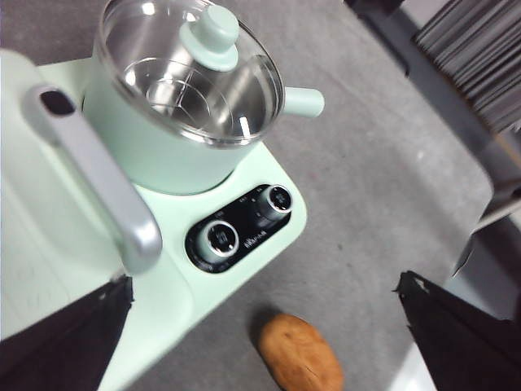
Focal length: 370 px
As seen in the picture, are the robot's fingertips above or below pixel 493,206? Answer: Below
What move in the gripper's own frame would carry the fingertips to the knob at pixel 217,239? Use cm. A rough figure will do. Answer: 4 centimetres left, 8 centimetres down, 18 centimetres forward
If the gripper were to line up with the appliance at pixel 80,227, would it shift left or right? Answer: Left
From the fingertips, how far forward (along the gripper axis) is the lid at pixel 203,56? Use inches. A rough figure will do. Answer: 8 inches
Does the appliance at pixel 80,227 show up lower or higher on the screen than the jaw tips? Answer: Higher
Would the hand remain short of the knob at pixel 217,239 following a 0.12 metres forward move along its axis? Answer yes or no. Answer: Yes
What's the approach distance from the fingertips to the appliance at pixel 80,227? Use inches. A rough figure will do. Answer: 5 inches
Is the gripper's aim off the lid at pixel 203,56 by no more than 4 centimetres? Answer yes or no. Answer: No
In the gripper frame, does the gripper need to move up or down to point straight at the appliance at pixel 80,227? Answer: Down
